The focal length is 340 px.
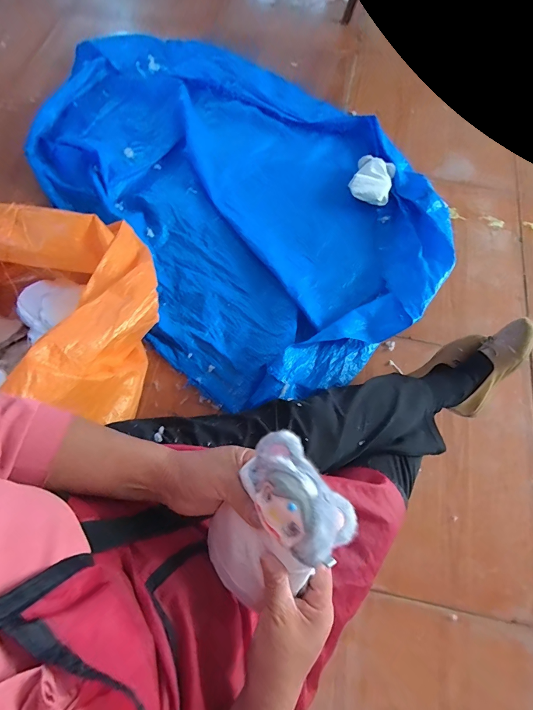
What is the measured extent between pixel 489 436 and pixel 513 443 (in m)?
0.059

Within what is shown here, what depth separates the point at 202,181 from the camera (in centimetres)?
107.0

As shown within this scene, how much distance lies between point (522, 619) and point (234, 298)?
96.1cm

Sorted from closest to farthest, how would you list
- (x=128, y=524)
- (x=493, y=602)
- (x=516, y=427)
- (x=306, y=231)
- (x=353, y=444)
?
(x=128, y=524) → (x=353, y=444) → (x=493, y=602) → (x=516, y=427) → (x=306, y=231)

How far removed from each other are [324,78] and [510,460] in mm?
1389

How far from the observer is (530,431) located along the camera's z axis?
82.3 cm

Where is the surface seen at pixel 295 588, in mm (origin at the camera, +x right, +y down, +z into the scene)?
(27, 220, 316)

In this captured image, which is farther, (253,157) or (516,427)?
(253,157)

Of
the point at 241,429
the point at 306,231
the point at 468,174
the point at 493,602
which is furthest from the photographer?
the point at 468,174

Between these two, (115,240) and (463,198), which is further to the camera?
(463,198)

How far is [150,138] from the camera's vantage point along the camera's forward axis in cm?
109.8

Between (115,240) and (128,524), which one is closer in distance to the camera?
(128,524)

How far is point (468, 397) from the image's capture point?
27.64 inches

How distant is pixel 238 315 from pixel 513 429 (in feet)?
2.450

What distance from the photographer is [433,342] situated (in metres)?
0.895

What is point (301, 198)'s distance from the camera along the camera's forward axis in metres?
1.068

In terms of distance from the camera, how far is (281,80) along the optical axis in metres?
1.220

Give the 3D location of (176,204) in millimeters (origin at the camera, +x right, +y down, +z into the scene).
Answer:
(-279, -465, 1035)

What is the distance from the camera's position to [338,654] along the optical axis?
657mm

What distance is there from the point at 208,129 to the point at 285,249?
1.681 feet

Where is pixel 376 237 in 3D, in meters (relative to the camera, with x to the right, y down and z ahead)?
(0.332, -0.357, 1.016)

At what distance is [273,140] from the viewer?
1139mm

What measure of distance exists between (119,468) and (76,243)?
562 millimetres
